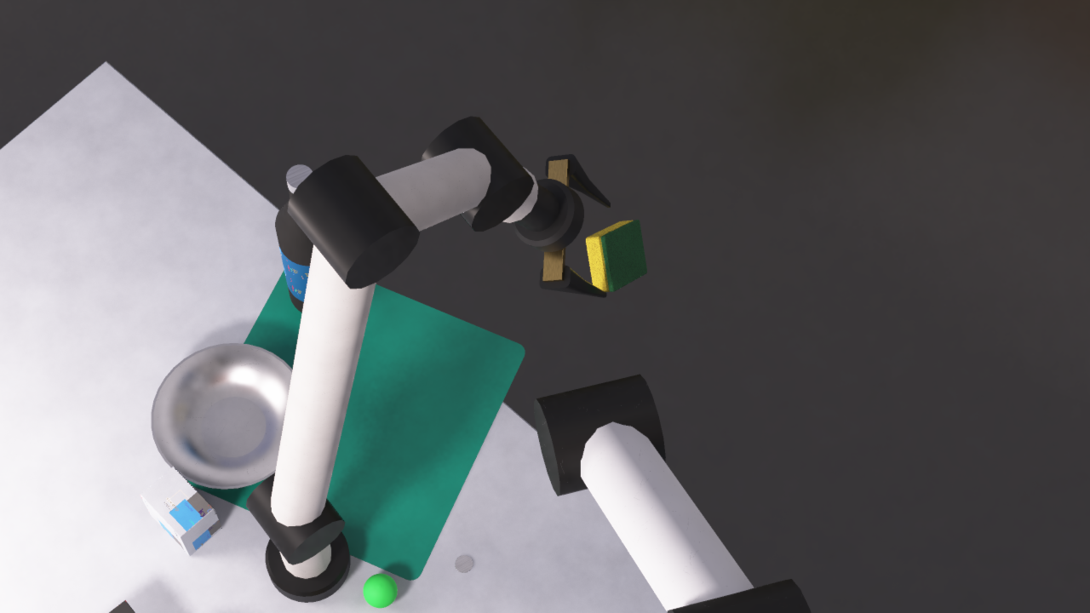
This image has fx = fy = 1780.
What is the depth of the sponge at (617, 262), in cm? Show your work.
Real size ~ 6.6 cm
Edge pixels: (612, 226), (621, 286)
Size in the image = sqrt((621 - 612)**2 + (286 - 226)**2) = 61 px
Depth = focal length * real size / size in the image = 1780 * 6.6 / 61 = 192.6 cm
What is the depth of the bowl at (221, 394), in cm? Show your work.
Real size ~ 17.9 cm
Edge pixels: (205, 486), (230, 343)
Size in the image = sqrt((230 - 205)**2 + (486 - 343)**2) = 145 px
Depth = focal length * real size / size in the image = 1780 * 17.9 / 145 = 219.7 cm
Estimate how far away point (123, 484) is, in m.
2.125
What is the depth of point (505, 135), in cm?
319.9
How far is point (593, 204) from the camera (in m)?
3.150
